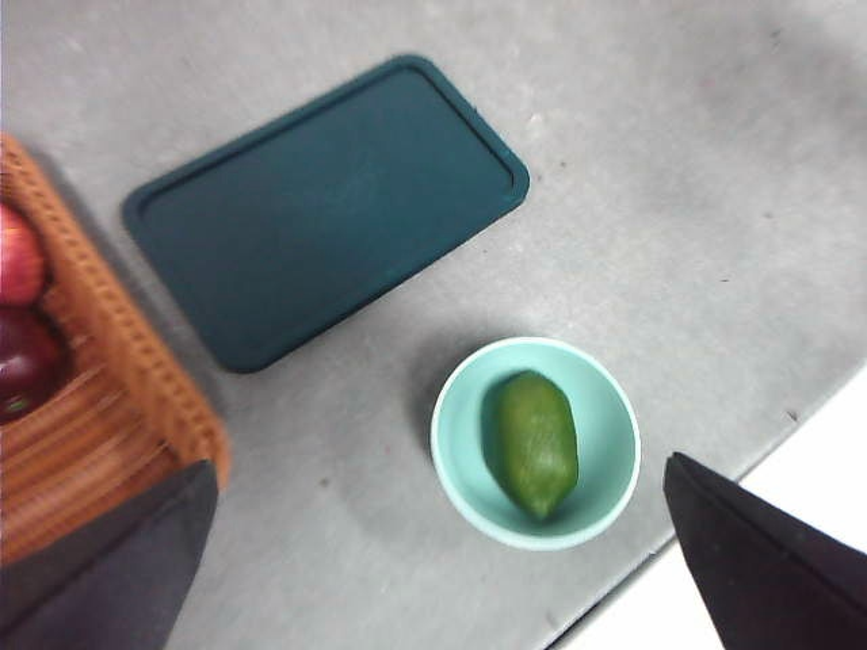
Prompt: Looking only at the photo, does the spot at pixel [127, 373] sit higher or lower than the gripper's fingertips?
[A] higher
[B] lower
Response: A

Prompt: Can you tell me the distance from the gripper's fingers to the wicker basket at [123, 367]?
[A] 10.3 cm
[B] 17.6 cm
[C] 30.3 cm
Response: C

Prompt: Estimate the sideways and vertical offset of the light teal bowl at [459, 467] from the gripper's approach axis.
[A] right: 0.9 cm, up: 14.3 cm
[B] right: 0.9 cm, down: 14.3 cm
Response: B

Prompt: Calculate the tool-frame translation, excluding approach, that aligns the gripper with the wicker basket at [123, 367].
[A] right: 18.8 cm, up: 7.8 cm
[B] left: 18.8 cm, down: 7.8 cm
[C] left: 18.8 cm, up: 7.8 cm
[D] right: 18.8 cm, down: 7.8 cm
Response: B

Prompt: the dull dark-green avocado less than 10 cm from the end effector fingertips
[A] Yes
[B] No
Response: B

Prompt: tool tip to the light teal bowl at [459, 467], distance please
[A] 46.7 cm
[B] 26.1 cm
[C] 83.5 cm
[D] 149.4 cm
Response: B

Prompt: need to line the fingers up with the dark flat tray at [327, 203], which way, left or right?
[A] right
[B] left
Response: B

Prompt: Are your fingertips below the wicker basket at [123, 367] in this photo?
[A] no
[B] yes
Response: B

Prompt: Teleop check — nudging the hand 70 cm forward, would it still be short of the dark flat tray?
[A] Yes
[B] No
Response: B

